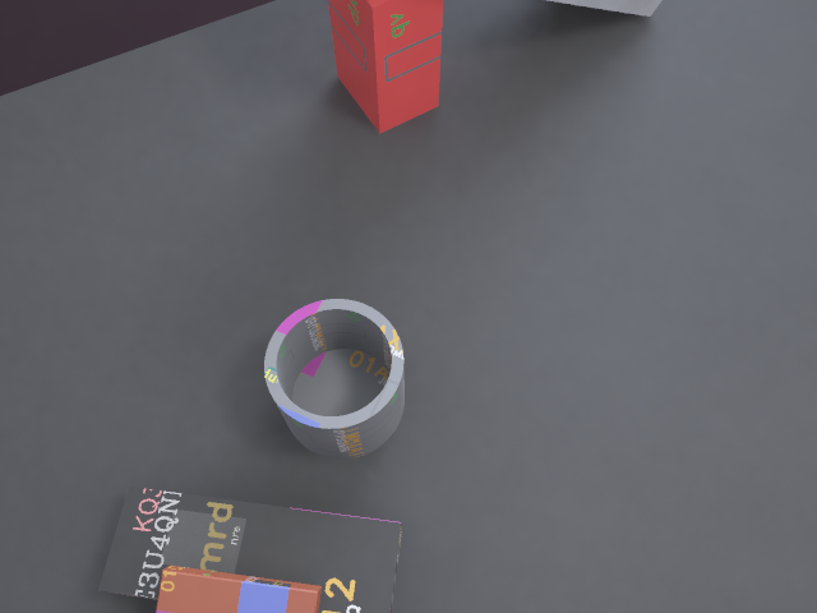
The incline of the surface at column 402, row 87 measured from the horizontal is 90°.
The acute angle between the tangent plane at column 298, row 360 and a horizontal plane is 90°.
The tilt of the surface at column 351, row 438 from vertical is 0°.
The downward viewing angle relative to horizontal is 64°.
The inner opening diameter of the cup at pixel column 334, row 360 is 4.2 cm.
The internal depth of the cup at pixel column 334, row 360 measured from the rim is 3.8 cm.
